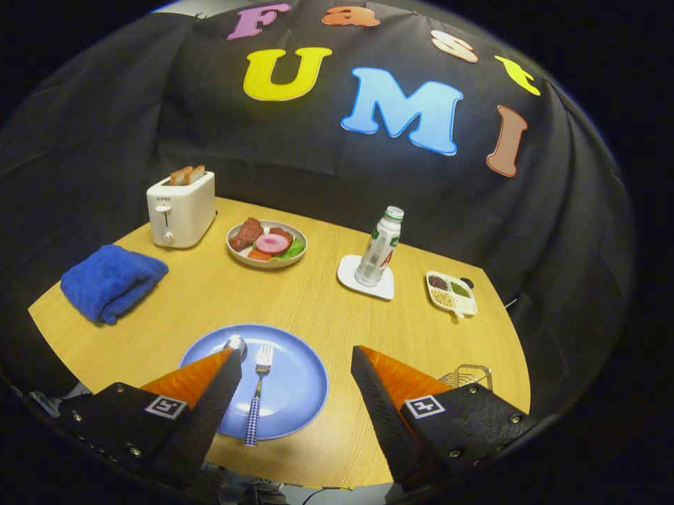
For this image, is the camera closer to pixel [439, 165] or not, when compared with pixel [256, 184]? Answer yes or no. Yes
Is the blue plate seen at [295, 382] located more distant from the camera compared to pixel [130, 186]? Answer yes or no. No
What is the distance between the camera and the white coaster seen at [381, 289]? Looks like 51.2 cm.
